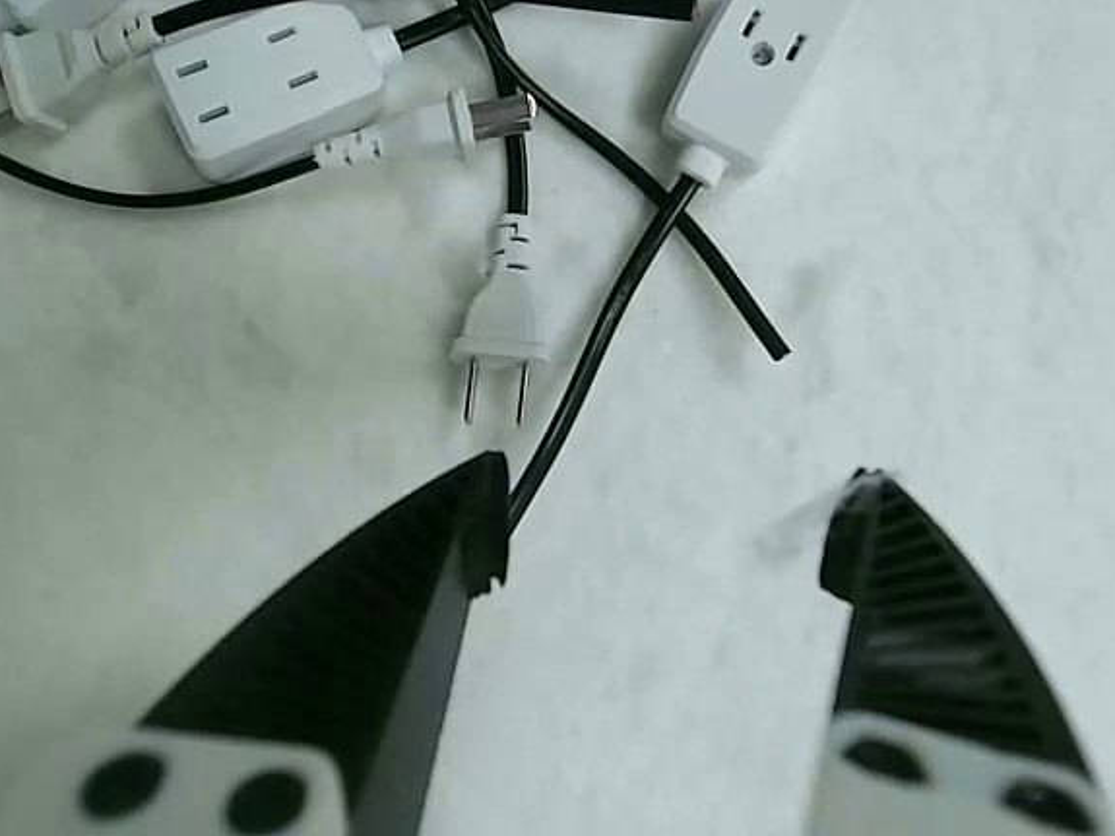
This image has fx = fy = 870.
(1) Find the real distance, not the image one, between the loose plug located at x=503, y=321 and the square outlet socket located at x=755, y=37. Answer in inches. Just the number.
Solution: 3.5
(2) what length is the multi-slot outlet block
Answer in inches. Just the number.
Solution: 2.1
